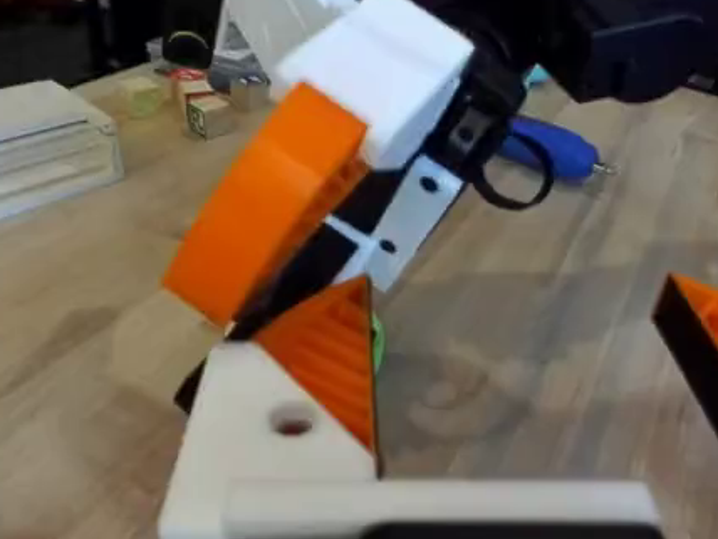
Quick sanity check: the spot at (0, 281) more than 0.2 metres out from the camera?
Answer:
yes
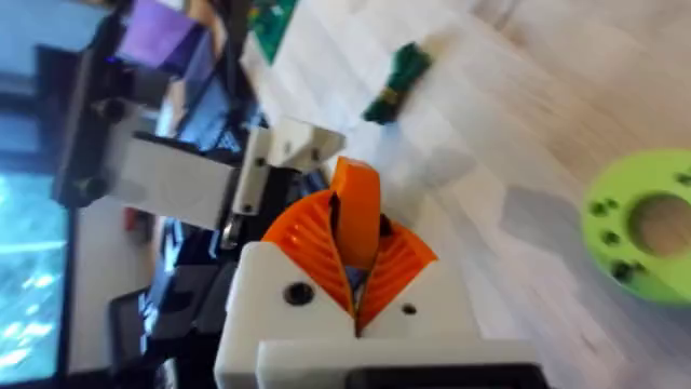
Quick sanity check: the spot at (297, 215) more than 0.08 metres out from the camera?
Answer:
yes
